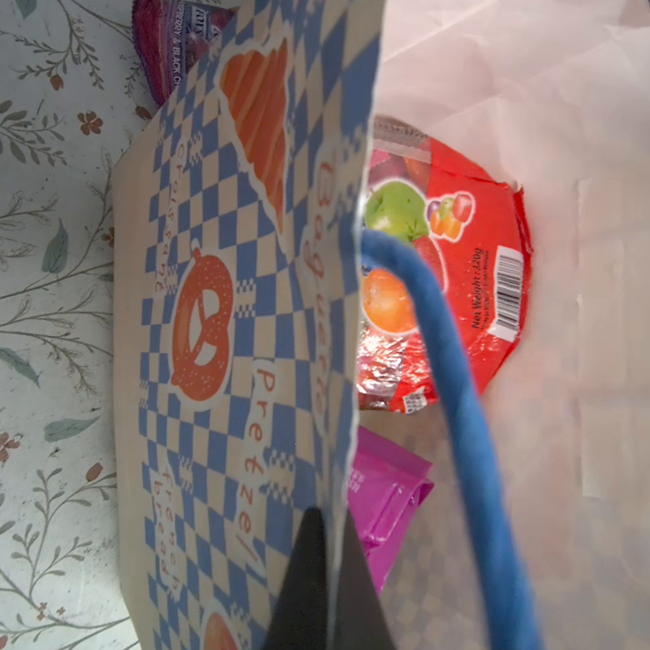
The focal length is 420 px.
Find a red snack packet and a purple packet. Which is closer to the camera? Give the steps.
Red snack packet: at (174, 28), depth ≈ 30.8 cm
Purple packet: at (392, 486), depth ≈ 17.9 cm
Compare the depths: 17.9 < 30.8
Closer: purple packet
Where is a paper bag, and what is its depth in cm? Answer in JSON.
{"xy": [516, 54], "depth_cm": 18.5}
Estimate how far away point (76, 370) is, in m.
0.28
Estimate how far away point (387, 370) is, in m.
0.20
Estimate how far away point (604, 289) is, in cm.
22.6
